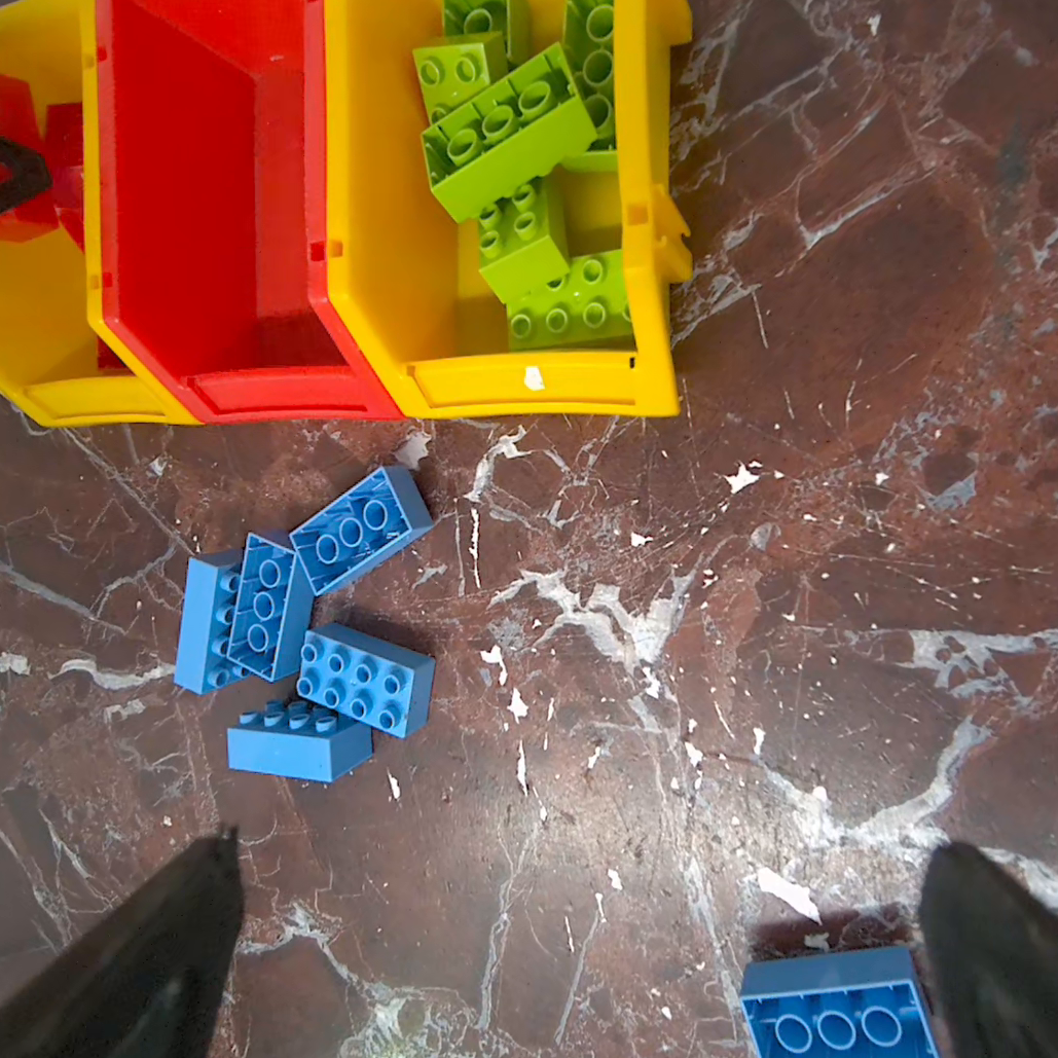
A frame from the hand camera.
Question: Compared with the right side of the image, does the left side show more or less of the blue brick at (366, 679)?
Answer: more

Question: With image rows numbered from the top starting at zero, is the row number of the blue brick at (366, 679) smaller than that of the blue lego at (373, 519)?
Answer: no

Question: Reading the picture upward from its lower edge, which comes last, the blue brick at (366, 679) or the blue lego at (373, 519)?
Answer: the blue lego

